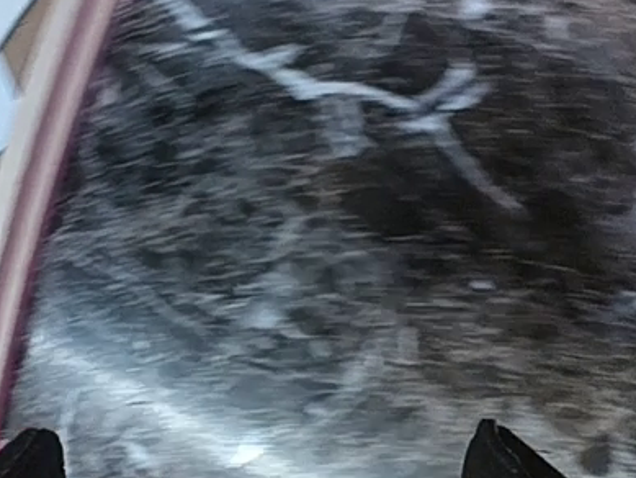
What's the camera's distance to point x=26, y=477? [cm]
~8.0 centimeters
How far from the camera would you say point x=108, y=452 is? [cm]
~21.3 centimeters
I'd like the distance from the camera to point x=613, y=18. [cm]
~17.6 centimeters
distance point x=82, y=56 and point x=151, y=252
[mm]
~91 millimeters
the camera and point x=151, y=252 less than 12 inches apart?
Yes
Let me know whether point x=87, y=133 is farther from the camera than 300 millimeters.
No
